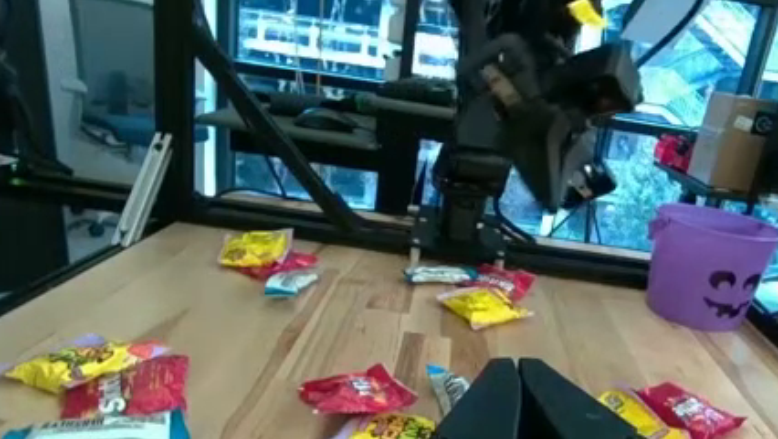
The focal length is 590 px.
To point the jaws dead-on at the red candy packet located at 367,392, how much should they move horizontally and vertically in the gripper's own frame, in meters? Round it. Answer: Left by 0.08 m; down by 0.16 m.
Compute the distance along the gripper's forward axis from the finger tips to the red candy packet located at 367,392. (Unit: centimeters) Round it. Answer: 26 cm.
